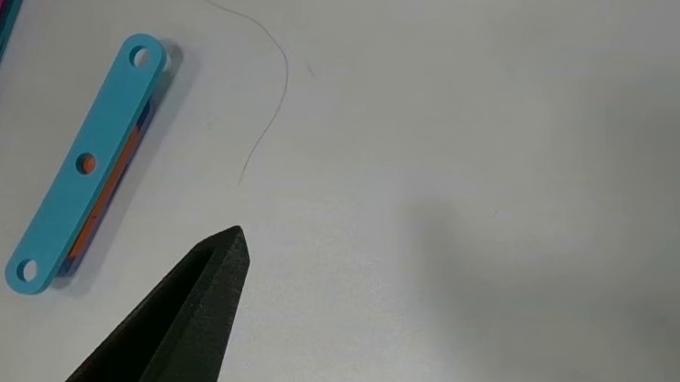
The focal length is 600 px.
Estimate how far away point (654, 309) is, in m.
0.217
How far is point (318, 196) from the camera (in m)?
0.241
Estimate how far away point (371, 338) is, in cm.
23.0
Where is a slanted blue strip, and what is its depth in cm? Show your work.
Position in the image: (130, 82)
Endpoints: (20, 292), (153, 38)
Span in the image = sqrt((153 - 20)**2 + (292 - 38)**2) = 287 px
Real span ~ 11.7 cm
Distance = focal length * real span / span in the image = 600 * 11.7 / 287 = 24.5 cm
